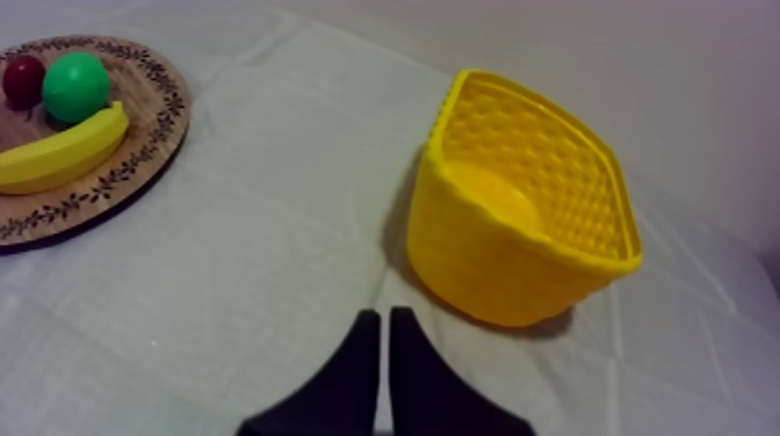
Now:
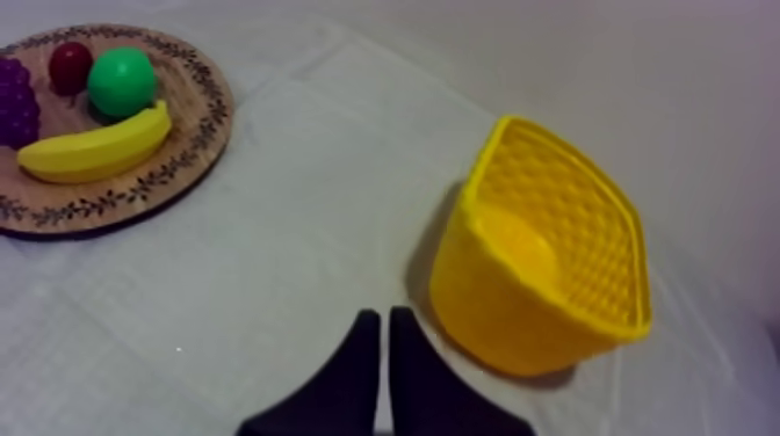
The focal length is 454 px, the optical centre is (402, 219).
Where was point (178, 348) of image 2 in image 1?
[155, 341]
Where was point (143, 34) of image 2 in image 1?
[95, 41]
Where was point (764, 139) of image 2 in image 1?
[731, 71]
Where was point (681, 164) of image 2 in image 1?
[651, 104]
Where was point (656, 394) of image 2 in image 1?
[659, 335]
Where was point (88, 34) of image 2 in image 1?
[40, 48]
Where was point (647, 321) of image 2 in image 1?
[637, 253]
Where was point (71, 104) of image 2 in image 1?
[28, 118]
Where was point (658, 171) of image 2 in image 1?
[629, 114]
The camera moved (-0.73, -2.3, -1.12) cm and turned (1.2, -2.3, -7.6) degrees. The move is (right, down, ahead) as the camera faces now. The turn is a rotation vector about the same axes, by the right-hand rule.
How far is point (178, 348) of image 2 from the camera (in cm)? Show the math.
In image 1: (155, 341)
Lens distortion: too large to triangulate
Depth by eye: about 25.7 cm
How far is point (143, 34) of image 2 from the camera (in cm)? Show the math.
In image 1: (95, 41)
Lens distortion: too large to triangulate
Depth by eye: about 41.7 cm
